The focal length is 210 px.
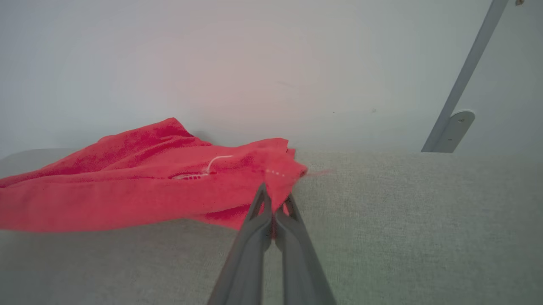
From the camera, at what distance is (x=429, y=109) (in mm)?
364

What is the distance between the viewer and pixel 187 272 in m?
0.20

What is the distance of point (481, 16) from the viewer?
0.26 meters

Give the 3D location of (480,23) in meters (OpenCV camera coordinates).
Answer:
(0.283, -0.172, 0.261)

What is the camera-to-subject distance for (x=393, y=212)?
0.21m

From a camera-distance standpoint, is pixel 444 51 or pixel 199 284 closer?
pixel 199 284

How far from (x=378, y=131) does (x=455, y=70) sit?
0.478 feet

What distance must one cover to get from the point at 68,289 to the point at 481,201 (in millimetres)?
443

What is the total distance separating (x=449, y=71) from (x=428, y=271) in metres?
0.30

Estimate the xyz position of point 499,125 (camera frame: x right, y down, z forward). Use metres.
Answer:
(0.443, -0.051, 0.381)

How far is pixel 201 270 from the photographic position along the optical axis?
0.20 m

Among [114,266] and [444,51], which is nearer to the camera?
[114,266]

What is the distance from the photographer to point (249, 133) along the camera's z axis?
0.44 m

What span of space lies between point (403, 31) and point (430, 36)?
3.9 centimetres

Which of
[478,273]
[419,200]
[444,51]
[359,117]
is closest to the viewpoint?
[478,273]

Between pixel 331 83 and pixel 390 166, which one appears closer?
pixel 390 166

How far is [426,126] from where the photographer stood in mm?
391

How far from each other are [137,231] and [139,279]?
0.188ft

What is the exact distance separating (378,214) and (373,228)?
1.7 centimetres

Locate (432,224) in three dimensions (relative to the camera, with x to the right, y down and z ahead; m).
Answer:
(0.157, 0.070, 0.196)

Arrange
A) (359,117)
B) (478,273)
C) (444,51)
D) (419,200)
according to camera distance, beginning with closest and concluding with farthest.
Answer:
(478,273) → (419,200) → (444,51) → (359,117)

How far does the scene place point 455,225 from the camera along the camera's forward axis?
0.633 ft

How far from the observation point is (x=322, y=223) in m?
0.21
